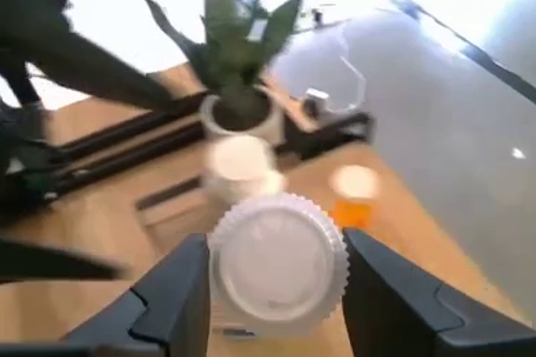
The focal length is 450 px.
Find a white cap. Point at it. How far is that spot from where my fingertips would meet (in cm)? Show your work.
Where the fingertips would meet: pixel (274, 248), depth: about 10.9 cm
White cap: pixel (280, 259), depth: about 9.5 cm
Forward = object depth - fingertip depth = 9.5 - 10.9 = -1.4 cm
Right of the fingertips: about 0.0 cm
Down from the fingertips: about 0.0 cm
Distance = sqrt(forward^2 + right^2 + down^2) = sqrt((-1.4)^2 + 0.0^2 + 0.0^2) = 1.4 cm
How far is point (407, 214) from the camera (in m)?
0.340
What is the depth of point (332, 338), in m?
0.288
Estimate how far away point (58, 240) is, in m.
0.544
